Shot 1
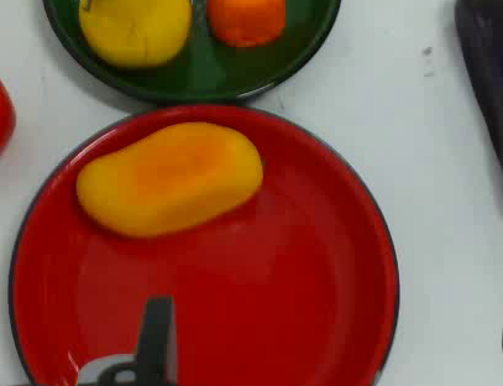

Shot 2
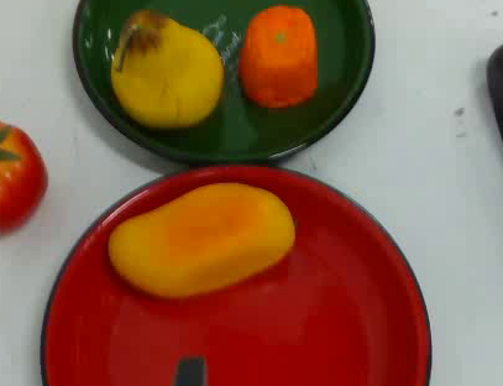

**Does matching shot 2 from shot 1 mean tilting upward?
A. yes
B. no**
A. yes

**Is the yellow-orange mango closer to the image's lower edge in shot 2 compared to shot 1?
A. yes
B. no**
A. yes

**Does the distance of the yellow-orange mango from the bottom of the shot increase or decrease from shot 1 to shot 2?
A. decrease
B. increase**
A. decrease

